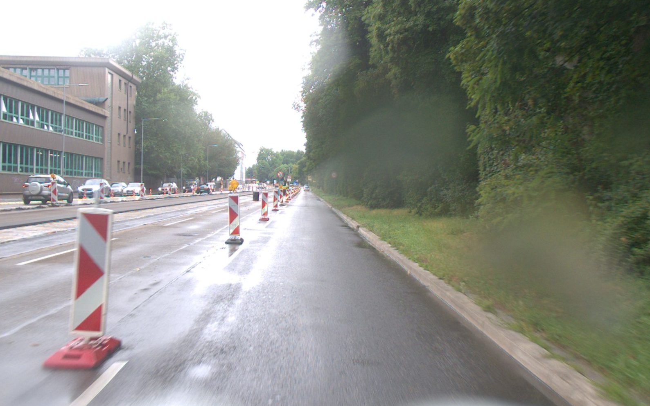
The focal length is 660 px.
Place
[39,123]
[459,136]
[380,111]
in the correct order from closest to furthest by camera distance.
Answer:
[459,136]
[380,111]
[39,123]

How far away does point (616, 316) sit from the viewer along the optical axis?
23.0 feet

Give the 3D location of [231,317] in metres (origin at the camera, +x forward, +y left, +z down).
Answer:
(7.95, 1.12, 1.31)

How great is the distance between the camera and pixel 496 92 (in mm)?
12613

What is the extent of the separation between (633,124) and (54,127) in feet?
219

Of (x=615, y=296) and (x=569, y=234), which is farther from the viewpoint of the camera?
(x=569, y=234)

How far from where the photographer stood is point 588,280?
9.64m

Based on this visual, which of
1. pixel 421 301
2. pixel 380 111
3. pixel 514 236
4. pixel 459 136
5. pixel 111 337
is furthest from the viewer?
pixel 380 111

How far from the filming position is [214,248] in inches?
645

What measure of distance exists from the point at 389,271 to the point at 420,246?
9.27 feet

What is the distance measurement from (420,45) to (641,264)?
1365 cm

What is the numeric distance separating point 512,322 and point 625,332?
4.44 feet

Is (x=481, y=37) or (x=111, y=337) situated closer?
(x=111, y=337)

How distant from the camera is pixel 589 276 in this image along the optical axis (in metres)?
9.55

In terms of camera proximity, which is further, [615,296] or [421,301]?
[421,301]

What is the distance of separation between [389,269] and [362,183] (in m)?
32.0

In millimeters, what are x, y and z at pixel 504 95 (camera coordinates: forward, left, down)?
(13305, -3620, -2060)

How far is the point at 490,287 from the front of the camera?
888 cm

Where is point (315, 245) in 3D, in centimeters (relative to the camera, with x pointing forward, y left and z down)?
(1775, 24, 108)

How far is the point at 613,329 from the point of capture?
19.4ft

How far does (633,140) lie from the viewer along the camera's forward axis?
444 inches

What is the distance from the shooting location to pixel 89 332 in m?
5.85

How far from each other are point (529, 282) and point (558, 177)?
3.36 meters
